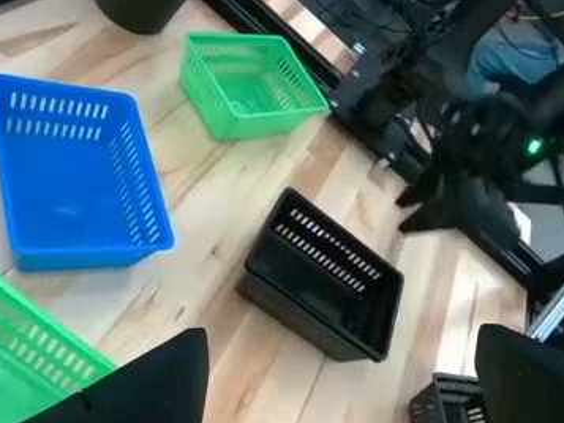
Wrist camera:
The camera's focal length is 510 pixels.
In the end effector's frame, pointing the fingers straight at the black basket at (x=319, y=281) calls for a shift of 15 millimetres to the right and 152 millimetres down.
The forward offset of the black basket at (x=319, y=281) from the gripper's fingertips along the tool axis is 412 millimetres.
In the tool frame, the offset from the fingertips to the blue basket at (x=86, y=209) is 189 millimetres to the left, 51 millimetres down and 326 millimetres forward.
